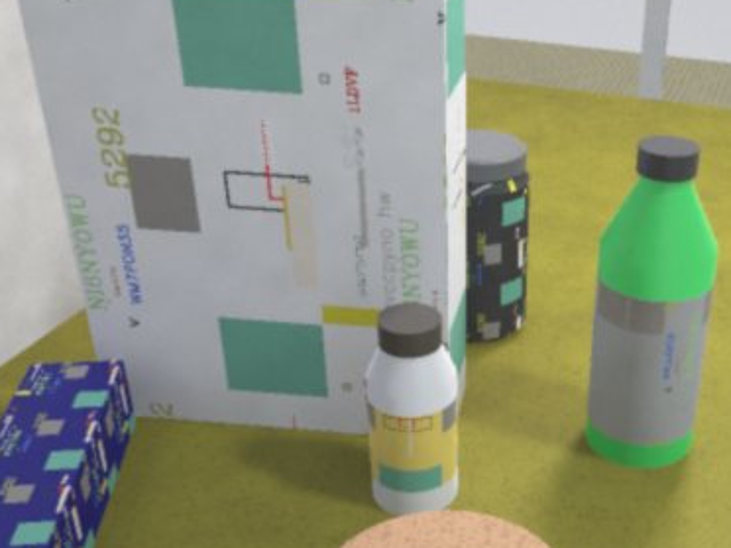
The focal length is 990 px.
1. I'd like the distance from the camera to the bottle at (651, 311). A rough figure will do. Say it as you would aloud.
Nineteen inches.
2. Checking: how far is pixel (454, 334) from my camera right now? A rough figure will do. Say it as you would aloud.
Twenty-one inches.
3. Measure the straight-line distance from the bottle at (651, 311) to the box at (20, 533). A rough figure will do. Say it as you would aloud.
Twelve inches.
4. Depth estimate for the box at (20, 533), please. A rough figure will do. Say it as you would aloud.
Seventeen inches.
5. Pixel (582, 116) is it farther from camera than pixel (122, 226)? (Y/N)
Y.
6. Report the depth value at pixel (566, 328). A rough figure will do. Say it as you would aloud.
Twenty-six inches.
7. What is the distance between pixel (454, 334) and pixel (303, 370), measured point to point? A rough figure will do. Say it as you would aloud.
Three inches.
